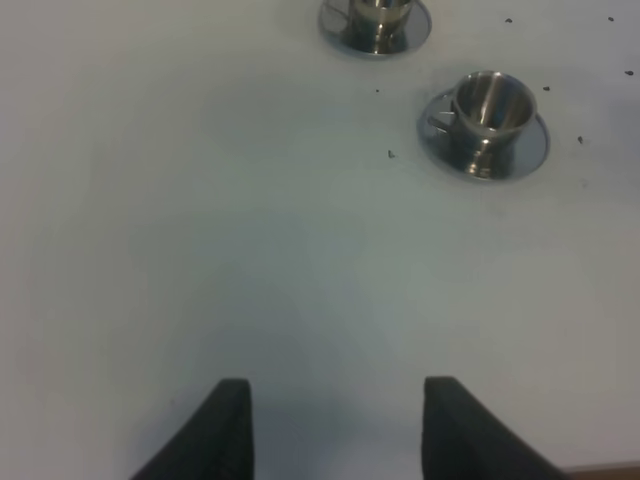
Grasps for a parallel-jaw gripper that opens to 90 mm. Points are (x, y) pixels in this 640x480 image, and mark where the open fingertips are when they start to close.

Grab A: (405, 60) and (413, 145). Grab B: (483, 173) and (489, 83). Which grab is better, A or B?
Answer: B

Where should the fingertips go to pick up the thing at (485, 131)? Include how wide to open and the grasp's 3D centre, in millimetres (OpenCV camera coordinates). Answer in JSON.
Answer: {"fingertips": [[449, 79], [450, 168]], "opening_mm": 87, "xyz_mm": [90, -89, 444]}

